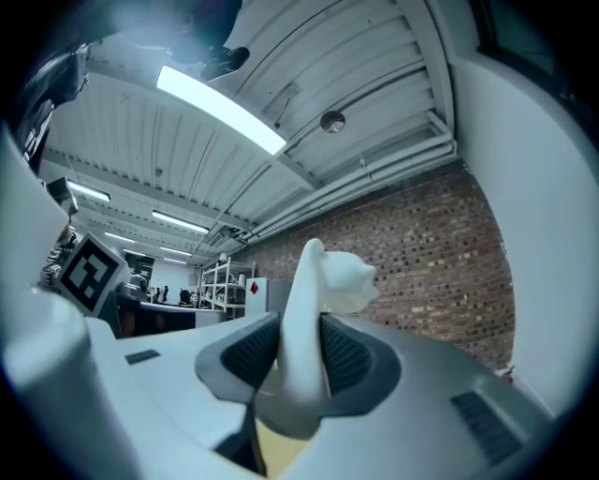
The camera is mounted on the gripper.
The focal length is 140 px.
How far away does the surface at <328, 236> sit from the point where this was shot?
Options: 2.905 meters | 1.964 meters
1.964 meters
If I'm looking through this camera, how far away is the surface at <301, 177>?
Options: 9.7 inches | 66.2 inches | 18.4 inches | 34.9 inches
66.2 inches
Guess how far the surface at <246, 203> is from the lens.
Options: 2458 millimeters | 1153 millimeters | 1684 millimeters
2458 millimeters
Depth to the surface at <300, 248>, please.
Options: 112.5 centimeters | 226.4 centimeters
226.4 centimeters
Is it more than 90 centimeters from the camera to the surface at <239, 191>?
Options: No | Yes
Yes
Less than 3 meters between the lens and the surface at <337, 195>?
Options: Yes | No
Yes
